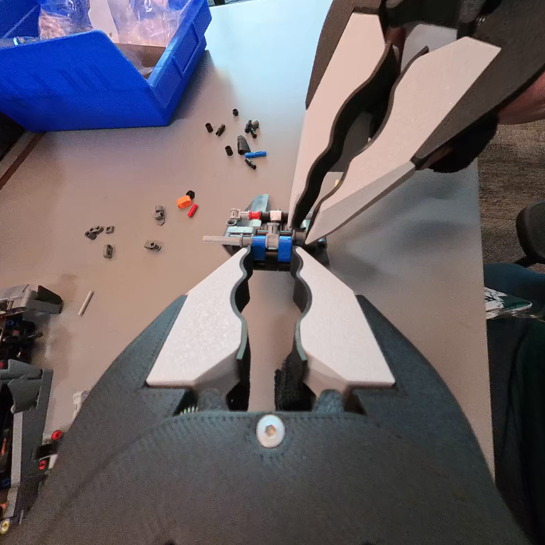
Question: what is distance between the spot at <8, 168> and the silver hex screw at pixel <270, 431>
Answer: about 53.1 cm

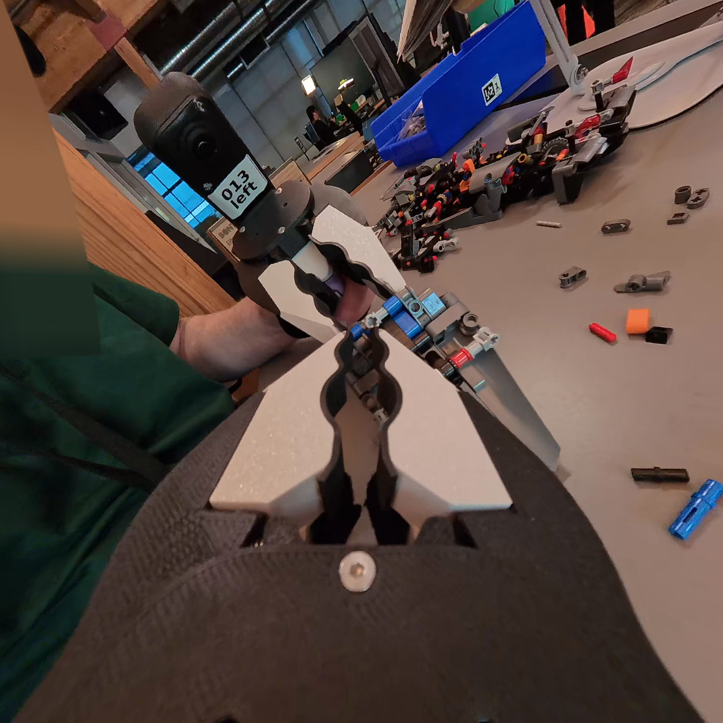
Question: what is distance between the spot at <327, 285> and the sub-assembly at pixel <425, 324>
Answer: about 10.1 cm

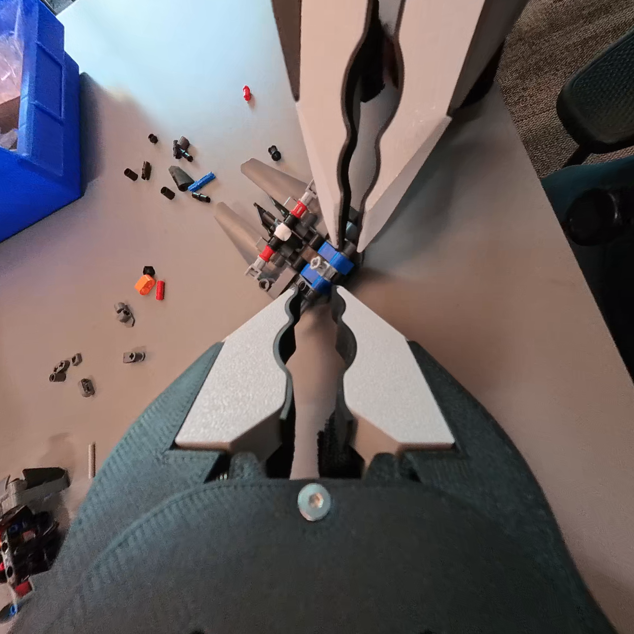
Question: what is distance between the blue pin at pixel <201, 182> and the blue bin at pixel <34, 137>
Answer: about 14.9 cm

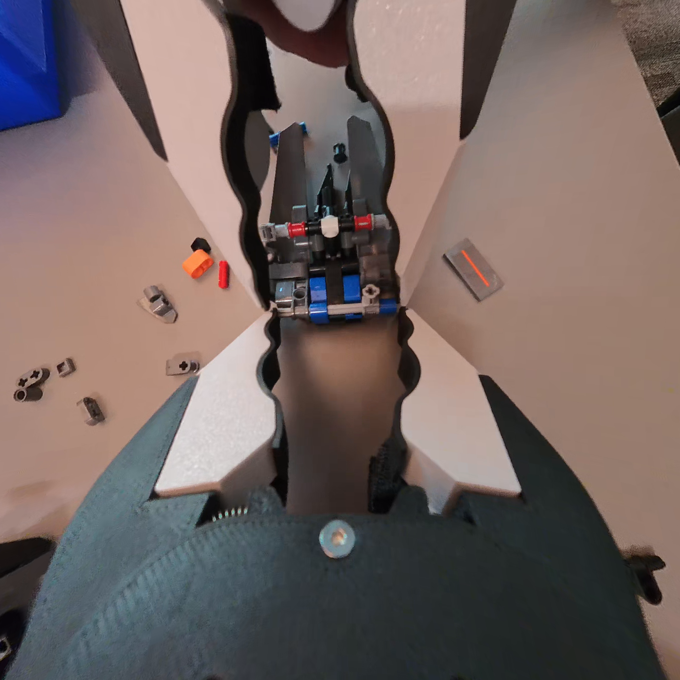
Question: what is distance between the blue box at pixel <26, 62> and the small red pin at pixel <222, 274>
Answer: about 15.0 cm

